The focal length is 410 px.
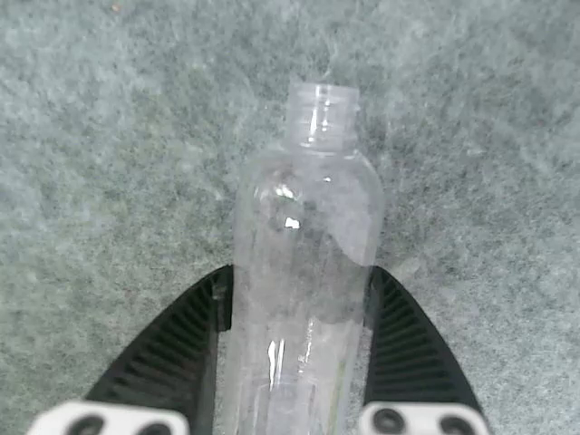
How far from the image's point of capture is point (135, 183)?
0.136 metres

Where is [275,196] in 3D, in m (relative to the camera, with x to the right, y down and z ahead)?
(-0.007, -0.007, 0.126)

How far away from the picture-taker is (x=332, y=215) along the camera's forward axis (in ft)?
0.420

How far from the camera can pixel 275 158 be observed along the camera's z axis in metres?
0.125

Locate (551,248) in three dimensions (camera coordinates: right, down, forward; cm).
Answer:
(9.3, 1.1, 15.1)

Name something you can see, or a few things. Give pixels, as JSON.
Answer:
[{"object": "clear uncapped bottle", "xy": [308, 246]}]

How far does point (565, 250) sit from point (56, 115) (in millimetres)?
180

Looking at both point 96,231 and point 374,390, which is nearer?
point 374,390

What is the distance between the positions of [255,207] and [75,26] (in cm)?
7.3

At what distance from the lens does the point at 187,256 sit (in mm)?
145

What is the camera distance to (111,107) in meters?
0.127

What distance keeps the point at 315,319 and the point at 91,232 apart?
0.082m

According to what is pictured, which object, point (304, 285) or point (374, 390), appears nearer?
point (374, 390)

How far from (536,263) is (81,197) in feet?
0.537

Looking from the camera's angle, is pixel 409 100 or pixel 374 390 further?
pixel 409 100

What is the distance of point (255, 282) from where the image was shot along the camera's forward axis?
0.441 feet

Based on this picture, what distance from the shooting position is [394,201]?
0.141 metres

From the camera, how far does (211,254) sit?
14.5cm
